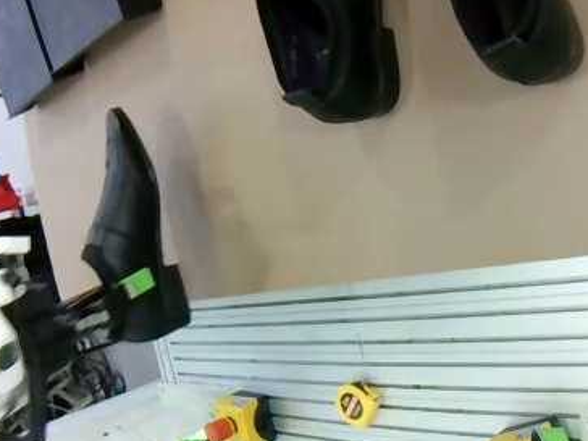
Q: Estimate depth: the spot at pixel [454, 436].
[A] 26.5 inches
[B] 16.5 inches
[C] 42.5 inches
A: A
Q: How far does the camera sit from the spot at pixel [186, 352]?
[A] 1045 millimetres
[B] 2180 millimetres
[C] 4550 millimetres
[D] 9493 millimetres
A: A
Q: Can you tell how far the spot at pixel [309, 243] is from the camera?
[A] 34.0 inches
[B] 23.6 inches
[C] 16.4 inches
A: B
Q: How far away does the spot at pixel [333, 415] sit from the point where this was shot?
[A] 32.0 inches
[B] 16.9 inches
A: A
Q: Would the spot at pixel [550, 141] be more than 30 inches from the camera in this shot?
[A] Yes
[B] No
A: B
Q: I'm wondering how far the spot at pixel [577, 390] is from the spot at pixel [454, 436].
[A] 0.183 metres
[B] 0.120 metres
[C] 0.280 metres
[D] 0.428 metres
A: A
